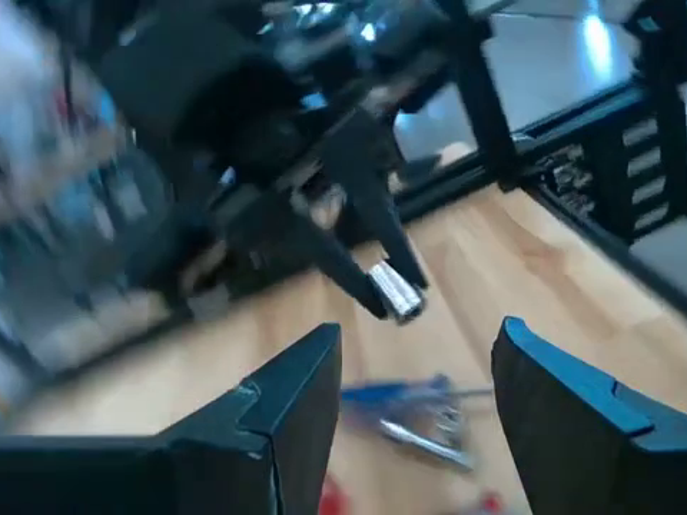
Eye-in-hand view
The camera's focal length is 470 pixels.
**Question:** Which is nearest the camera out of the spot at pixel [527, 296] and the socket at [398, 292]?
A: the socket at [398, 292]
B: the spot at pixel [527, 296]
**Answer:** A

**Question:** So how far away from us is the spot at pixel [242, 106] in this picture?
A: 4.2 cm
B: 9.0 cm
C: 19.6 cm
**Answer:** C

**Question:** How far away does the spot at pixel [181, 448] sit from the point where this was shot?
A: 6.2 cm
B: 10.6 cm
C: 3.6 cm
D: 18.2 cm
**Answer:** C

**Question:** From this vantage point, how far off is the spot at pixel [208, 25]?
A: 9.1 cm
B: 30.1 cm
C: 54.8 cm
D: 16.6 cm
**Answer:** D

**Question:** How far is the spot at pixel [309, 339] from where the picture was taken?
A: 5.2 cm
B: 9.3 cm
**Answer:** B

